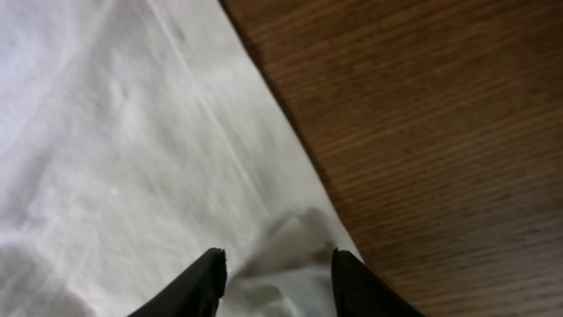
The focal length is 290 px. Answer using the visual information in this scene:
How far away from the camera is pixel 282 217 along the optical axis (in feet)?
0.348

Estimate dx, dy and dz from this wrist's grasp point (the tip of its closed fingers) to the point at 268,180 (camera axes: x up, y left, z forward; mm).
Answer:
(26, 4, 14)

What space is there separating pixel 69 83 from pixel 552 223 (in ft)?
0.625

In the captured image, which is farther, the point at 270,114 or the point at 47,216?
the point at 47,216

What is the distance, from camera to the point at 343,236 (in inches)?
4.05

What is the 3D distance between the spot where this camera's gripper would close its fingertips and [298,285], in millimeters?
18

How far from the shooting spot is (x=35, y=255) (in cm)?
13.6

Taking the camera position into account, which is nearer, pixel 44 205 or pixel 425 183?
pixel 425 183

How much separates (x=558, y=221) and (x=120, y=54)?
0.557 ft

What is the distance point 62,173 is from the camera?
0.426ft

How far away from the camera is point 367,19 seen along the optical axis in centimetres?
9.8

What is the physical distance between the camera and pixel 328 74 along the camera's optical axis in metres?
0.101

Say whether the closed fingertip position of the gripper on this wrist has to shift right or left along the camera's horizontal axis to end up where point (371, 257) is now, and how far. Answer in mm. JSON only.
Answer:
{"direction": "right", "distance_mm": 33}

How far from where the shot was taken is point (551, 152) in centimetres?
8.7

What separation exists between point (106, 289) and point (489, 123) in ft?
0.545

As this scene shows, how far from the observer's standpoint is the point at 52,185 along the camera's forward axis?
0.132 m

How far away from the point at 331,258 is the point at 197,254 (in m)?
0.054

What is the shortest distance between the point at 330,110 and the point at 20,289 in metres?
0.170

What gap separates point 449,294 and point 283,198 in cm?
6.5

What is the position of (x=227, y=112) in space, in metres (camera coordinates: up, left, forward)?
(0.018, 0.020, 0.111)

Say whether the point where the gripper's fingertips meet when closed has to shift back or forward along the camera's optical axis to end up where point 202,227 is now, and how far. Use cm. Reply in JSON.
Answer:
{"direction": "forward", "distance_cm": 2.1}

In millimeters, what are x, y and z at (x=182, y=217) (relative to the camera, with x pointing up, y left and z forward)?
(-25, 40, 117)

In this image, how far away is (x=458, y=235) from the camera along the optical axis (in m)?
0.094

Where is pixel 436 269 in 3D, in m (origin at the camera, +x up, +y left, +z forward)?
(-0.038, -0.054, 0.096)
